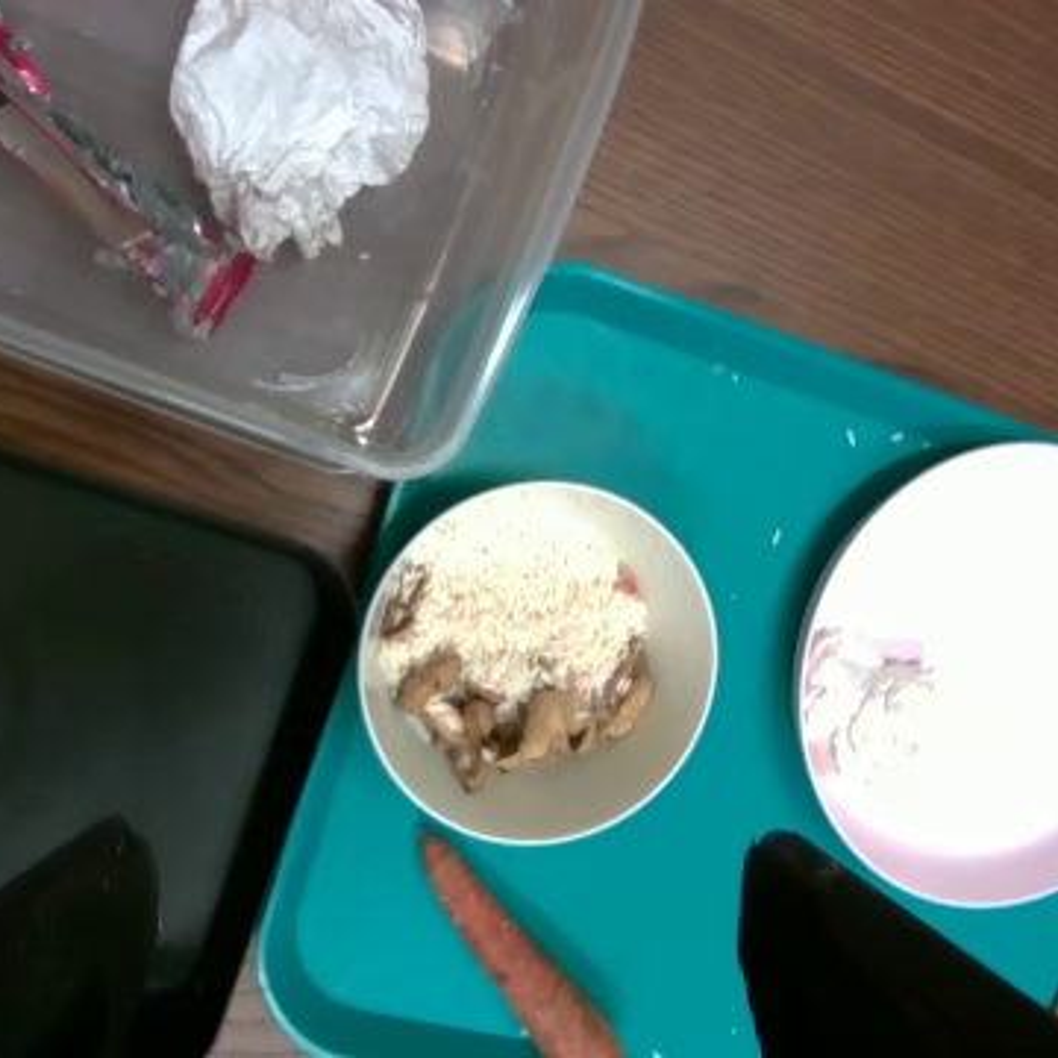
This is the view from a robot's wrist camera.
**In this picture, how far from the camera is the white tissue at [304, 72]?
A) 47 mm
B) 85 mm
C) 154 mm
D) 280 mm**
D

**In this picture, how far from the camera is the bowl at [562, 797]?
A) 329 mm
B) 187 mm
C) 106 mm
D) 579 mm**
A

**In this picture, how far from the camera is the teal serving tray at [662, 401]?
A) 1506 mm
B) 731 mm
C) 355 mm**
C

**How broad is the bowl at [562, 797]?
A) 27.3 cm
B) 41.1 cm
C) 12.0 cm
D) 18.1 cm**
C

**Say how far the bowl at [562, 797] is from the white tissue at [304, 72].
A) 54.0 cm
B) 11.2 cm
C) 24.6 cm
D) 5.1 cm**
C

